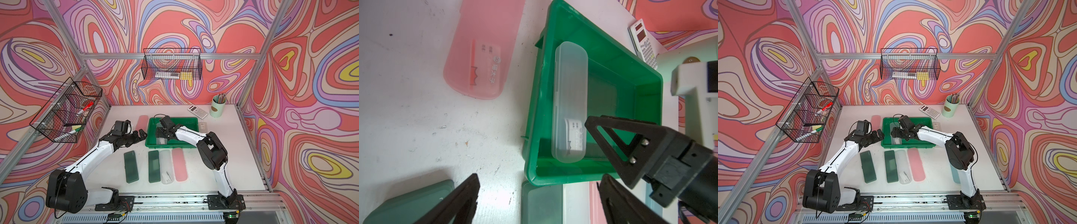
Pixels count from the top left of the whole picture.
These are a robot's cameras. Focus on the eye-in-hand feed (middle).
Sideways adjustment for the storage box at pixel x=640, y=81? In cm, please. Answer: right: 29.1
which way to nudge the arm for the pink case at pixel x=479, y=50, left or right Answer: left
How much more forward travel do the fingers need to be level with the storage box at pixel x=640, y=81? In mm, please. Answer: 292
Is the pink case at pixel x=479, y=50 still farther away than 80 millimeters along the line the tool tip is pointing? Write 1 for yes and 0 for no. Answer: 1
